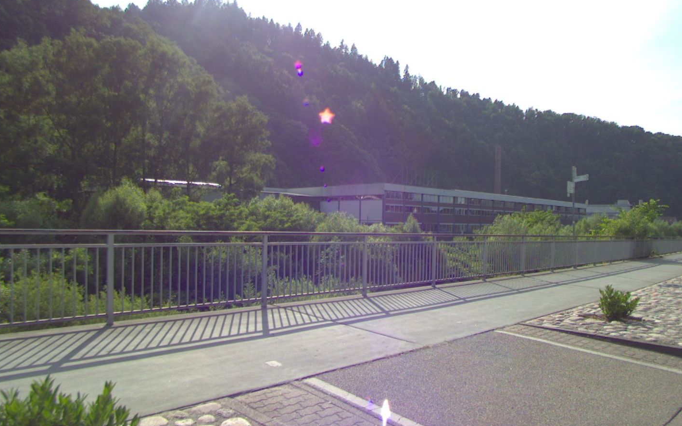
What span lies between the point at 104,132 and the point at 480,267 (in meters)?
56.2

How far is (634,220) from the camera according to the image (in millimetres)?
25741

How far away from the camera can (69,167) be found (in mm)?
54766

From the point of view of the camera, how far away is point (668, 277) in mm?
15441

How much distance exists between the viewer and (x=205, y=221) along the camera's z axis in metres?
37.0

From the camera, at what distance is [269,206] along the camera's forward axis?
4650 cm

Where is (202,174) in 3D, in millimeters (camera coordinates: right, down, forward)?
(-20410, -5373, 70069)

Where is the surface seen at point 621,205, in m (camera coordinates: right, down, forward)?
(16.43, -0.43, 28.31)

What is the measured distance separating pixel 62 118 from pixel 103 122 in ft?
15.5

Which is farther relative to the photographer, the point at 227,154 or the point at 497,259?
the point at 227,154

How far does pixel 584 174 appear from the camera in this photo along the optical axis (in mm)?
17670

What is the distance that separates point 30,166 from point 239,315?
42.5 metres

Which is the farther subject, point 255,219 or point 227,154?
point 227,154

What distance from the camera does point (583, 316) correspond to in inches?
305

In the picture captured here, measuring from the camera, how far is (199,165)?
238 ft

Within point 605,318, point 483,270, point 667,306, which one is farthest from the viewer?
point 483,270

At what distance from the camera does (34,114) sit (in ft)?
186

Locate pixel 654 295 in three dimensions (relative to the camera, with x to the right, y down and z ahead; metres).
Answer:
(7.05, 1.79, 10.79)

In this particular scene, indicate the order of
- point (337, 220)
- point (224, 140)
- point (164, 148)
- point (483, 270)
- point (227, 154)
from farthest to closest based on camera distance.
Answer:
point (227, 154) > point (224, 140) > point (164, 148) > point (337, 220) > point (483, 270)

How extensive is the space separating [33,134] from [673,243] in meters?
64.4

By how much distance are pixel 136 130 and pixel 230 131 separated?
1383 centimetres

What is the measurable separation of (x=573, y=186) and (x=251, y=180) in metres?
63.7

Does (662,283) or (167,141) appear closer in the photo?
(662,283)
